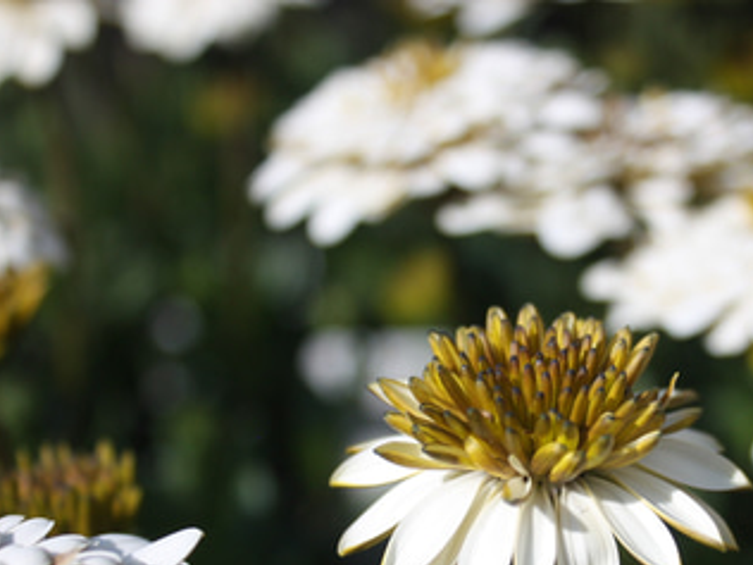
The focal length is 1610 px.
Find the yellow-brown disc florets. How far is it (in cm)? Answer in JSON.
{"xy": [532, 401], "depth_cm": 15.3}
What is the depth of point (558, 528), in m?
0.15
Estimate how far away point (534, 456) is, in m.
0.15
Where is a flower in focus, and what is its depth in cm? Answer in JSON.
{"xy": [537, 468], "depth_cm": 15.3}
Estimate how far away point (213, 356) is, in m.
0.33
